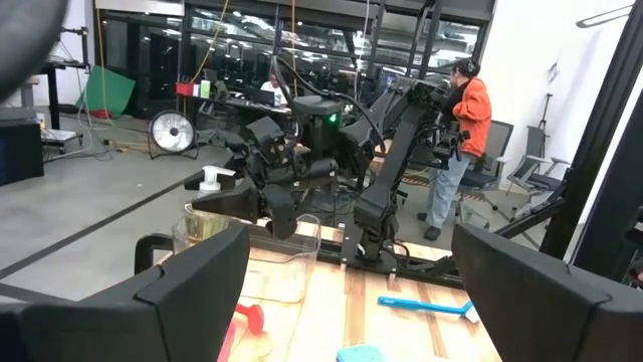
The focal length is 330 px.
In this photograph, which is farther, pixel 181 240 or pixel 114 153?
pixel 114 153

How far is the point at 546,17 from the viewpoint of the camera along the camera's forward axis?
11.415ft

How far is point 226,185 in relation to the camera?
431 millimetres

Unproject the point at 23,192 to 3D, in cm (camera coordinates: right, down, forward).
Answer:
(-239.6, 6.6, 257.1)

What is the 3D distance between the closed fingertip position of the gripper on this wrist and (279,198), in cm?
33.3

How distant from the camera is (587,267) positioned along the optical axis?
2.51m

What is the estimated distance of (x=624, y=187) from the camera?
2.33 m

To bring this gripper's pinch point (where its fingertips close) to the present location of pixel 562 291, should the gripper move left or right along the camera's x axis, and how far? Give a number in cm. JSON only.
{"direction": "right", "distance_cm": 3.7}

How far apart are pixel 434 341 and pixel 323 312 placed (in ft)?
0.62

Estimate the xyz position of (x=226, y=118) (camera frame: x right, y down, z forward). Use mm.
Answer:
(-1212, -825, 4060)

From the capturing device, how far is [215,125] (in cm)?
412.3

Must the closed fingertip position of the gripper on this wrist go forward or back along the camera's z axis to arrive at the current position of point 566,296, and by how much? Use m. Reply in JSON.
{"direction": "back", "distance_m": 0.047}

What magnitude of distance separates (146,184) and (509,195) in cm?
392.8

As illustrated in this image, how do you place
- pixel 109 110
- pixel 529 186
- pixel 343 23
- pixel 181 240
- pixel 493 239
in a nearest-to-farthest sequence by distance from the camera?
pixel 493 239, pixel 181 240, pixel 529 186, pixel 343 23, pixel 109 110

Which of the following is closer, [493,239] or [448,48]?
[493,239]

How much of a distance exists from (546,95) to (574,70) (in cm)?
34.8

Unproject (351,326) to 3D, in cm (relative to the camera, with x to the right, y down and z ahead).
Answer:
(4.5, 23.5, 53.6)

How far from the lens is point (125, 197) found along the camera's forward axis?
275.7 centimetres

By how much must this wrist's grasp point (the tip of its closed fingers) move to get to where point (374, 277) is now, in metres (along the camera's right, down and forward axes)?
(0.097, 0.177, 0.578)

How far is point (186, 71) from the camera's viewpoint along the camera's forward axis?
445.3 cm

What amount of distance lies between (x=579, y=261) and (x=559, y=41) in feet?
7.90

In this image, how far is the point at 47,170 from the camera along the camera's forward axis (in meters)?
3.04

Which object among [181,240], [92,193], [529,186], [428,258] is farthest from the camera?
[529,186]

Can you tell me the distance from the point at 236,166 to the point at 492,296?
383 mm

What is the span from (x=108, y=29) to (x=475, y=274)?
585.0cm

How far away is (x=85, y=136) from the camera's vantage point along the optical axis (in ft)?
13.15

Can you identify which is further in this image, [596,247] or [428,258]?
[596,247]
